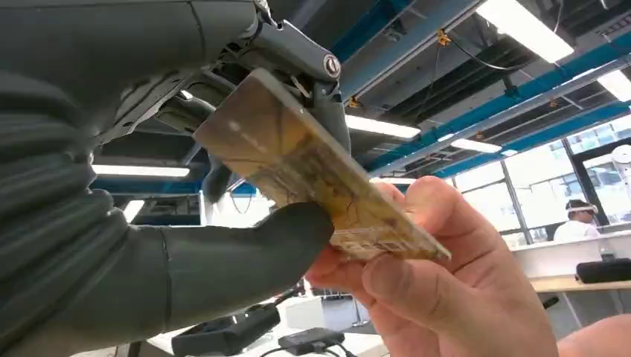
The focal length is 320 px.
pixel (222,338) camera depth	0.531 m.
